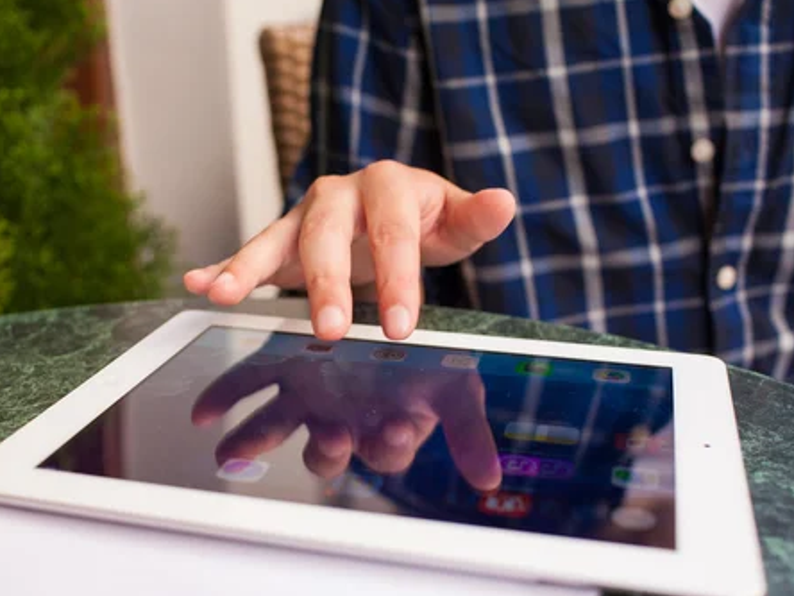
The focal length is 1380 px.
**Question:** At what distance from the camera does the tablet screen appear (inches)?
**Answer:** 17.3

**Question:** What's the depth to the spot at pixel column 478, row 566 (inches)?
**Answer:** 14.9

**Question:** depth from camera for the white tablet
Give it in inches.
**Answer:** 16.8

